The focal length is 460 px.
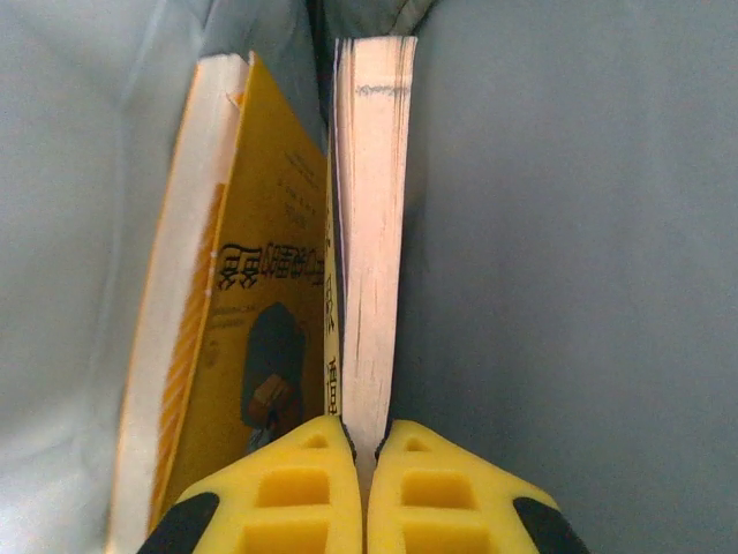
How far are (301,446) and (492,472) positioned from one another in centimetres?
3.2

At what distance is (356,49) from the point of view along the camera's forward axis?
80mm

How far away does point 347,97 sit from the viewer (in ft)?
0.264

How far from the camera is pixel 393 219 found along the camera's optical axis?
0.081m

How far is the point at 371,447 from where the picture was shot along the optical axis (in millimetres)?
81

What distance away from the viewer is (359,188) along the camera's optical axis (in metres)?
0.081

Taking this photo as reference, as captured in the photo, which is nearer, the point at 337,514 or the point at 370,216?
the point at 337,514

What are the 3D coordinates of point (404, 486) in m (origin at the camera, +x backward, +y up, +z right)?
(-0.069, -0.031, 0.007)

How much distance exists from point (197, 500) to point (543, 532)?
0.045 metres

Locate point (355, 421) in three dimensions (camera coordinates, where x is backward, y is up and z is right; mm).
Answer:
(-83, -26, -1)

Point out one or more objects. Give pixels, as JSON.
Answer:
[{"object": "yellow-covered book", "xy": [260, 313]}]

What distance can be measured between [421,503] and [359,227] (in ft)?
0.155

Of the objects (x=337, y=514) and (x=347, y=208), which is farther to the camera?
(x=347, y=208)

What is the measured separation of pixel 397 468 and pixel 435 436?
0.046 feet

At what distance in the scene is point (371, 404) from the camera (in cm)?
8.3

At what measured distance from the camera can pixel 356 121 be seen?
0.080m

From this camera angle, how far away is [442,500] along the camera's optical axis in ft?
0.237
